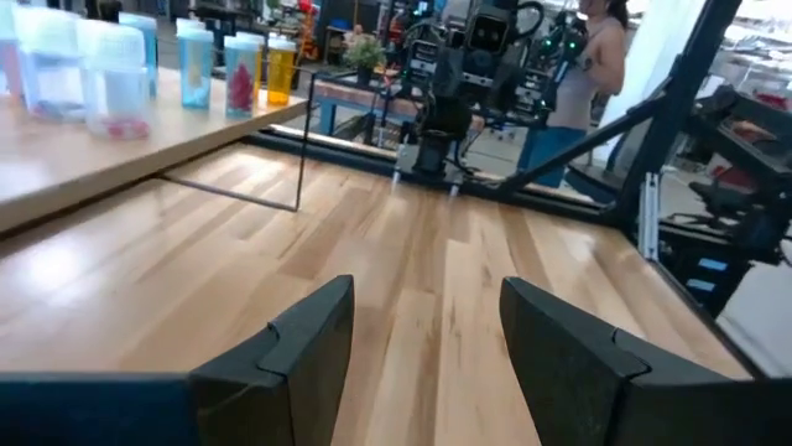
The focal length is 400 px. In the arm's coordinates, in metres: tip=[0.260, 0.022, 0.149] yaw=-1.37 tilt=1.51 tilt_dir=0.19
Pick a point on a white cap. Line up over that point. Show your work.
White cap: pixel (45, 25)
Spot straight below the gripper: below the picture
Offset right in the picture ≈ -0.227 m
Offset up in the picture ≈ 0.167 m
Picture right, in the arm's axes = (cos(yaw), sin(yaw)) = (cos(-1.37), sin(-1.37)) = (0.199, -0.980)
Picture up, in the arm's axes = (-sin(yaw), cos(yaw)) = (0.980, 0.199)
Move = offset right × picture right + offset up × picture up = -0.227 × (0.199, -0.980) + 0.167 × (0.980, 0.199) = (0.118, 0.256) m
New position = tip + move = (0.260, 0.022) + (0.118, 0.256) = (0.378, 0.278) m
Length of the move = √(0.118² + 0.256²) = 0.282 m
Lined up to begin with (within 0.02 m)? 0.282 ≥ 0.02, so no
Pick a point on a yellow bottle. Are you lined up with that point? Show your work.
Yellow bottle: pixel (281, 47)
Spot straight below the gripper: below the picture
Offset right in the picture ≈ -0.139 m
Offset up in the picture ≈ 0.349 m
Picture right, in the arm's axes = (cos(yaw), sin(yaw)) = (cos(-1.37), sin(-1.37)) = (0.199, -0.980)
Picture up, in the arm's axes = (-sin(yaw), cos(yaw)) = (0.980, 0.199)
Move = offset right × picture right + offset up × picture up = -0.139 × (0.199, -0.980) + 0.349 × (0.980, 0.199) = (0.314, 0.206) m
New position = tip + move = (0.260, 0.022) + (0.314, 0.206) = (0.574, 0.228) m
Length of the move = √(0.314² + 0.206²) = 0.376 m
Lined up (within 0.02 m)? 0.376 ≥ 0.02, so no
